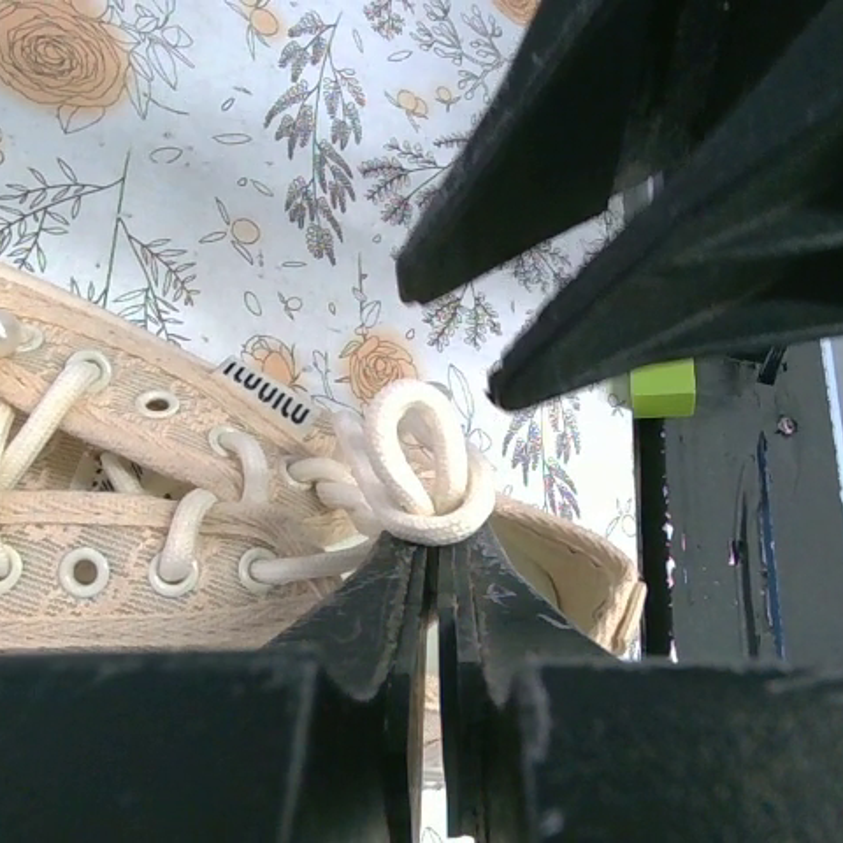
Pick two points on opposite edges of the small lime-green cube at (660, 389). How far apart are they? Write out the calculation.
Actual size ≈ 2.5 cm
Edge pixels: (631, 392), (695, 387)
Size in pixels = √((695 − 631)² + (392 − 387)²) = 64 px
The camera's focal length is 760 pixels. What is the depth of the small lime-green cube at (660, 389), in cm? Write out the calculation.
Depth = focal length × actual size ÷ size in pixels = 760 × 2.5 ÷ 64 = 29.7 cm
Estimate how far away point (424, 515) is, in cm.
11.9
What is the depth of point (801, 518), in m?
0.35
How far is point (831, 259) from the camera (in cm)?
14.3
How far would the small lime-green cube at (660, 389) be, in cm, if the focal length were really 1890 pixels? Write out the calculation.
Depth = focal length × actual size ÷ size in pixels = 1890 × 2.5 ÷ 64 = 73.8 cm
